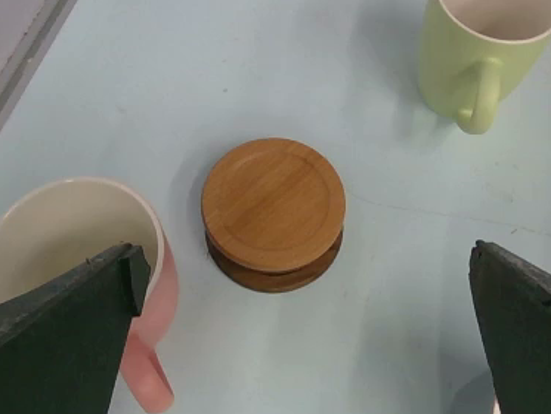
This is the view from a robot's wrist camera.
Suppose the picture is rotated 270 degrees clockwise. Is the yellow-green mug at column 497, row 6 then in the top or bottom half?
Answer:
top
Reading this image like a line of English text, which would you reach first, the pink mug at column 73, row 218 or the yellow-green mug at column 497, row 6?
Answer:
the pink mug
